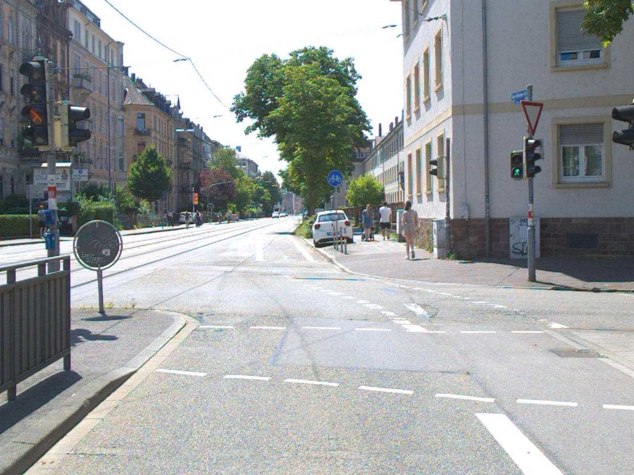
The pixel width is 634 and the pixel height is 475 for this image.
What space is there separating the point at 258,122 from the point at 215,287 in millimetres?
48386

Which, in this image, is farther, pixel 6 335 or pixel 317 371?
pixel 317 371

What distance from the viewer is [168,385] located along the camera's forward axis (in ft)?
24.5

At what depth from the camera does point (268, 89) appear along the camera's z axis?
60513mm

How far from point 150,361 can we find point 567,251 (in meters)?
16.1

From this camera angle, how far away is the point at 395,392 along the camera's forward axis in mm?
7226

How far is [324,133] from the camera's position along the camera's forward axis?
51.3 metres

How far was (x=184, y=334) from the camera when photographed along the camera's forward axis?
34.3ft

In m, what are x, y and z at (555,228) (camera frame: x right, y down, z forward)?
(6.45, -0.22, 22.33)

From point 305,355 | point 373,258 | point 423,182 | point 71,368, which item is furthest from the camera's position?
point 423,182

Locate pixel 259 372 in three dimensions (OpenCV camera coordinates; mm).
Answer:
(-558, 1249, 8046)

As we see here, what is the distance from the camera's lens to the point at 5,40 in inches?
2356

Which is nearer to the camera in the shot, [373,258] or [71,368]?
[71,368]

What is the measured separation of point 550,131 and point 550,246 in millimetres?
2971

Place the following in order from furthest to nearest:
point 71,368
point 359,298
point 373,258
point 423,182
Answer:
point 423,182 > point 373,258 > point 359,298 > point 71,368

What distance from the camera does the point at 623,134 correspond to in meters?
9.65

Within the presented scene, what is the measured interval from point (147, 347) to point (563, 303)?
7.31 m

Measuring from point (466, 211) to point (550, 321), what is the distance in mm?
11378

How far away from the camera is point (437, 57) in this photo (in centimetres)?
2576

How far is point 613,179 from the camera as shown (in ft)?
71.3

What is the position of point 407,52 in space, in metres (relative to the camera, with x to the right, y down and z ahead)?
(3.65, -7.12, 33.17)

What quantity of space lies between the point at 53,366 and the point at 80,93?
72.5 m
